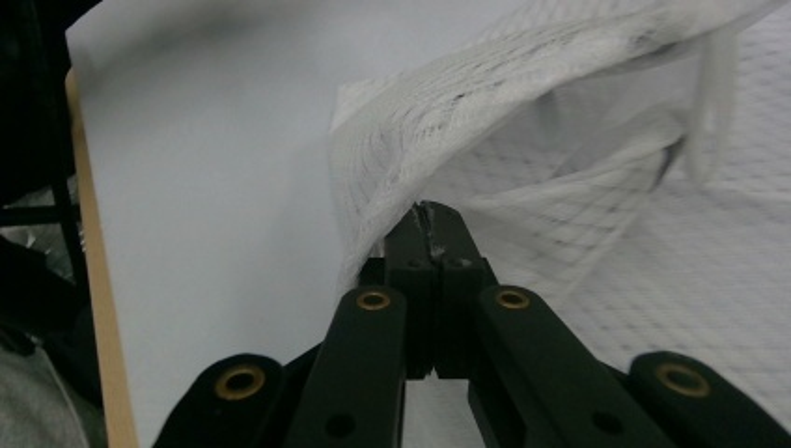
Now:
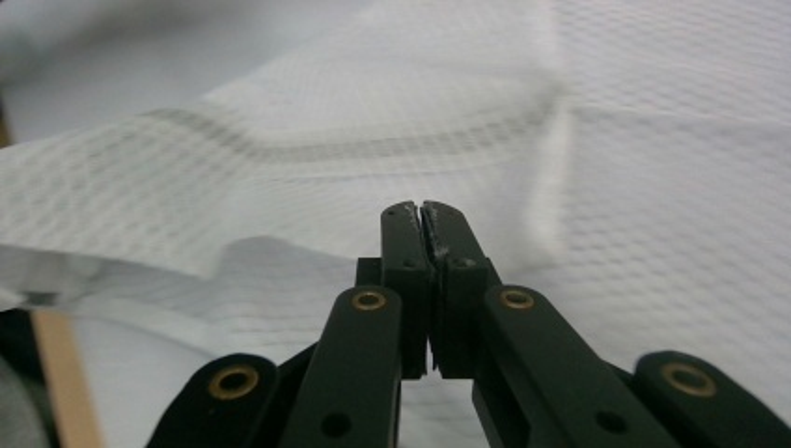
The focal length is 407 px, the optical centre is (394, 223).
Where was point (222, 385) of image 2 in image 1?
on the gripper
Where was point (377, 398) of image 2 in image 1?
on the gripper
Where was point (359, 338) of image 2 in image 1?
on the gripper
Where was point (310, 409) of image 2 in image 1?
on the gripper
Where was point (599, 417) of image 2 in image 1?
on the gripper
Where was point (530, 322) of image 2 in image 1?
on the gripper
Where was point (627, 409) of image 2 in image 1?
on the gripper
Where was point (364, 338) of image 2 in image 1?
on the gripper
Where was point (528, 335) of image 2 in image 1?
on the gripper
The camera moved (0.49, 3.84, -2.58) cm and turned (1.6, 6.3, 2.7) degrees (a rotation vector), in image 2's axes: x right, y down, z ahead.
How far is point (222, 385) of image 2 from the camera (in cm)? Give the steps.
Same point in image 1: it moves with the camera, so can't triangulate
Estimated depth ≈ 5.8 cm
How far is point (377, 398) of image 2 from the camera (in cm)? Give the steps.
Same point in image 1: it moves with the camera, so can't triangulate
Estimated depth ≈ 5.2 cm
